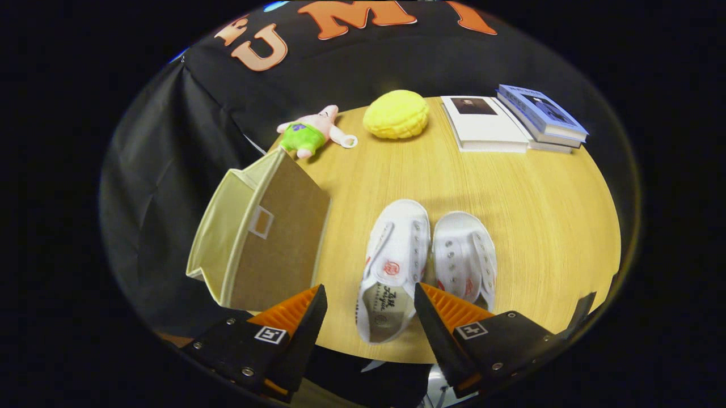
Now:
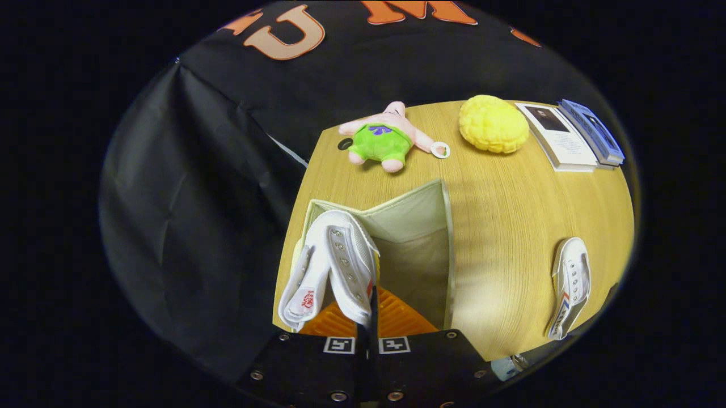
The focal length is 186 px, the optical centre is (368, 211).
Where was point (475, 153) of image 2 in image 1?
[378, 141]
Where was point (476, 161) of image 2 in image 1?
[375, 148]
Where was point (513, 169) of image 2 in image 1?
[408, 152]
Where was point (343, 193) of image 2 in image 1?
hidden
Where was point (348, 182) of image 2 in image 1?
hidden
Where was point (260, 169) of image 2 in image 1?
[231, 161]
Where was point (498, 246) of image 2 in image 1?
[367, 217]
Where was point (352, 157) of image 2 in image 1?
[278, 149]
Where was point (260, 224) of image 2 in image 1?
hidden
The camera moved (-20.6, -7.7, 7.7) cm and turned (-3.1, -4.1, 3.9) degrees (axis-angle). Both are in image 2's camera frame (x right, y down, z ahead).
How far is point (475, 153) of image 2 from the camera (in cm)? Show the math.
In image 1: (378, 141)
Lens distortion: too large to triangulate
Depth ≈ 36.0 cm
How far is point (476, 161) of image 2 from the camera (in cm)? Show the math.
In image 1: (375, 148)
Lens distortion: too large to triangulate
Depth ≈ 35.2 cm
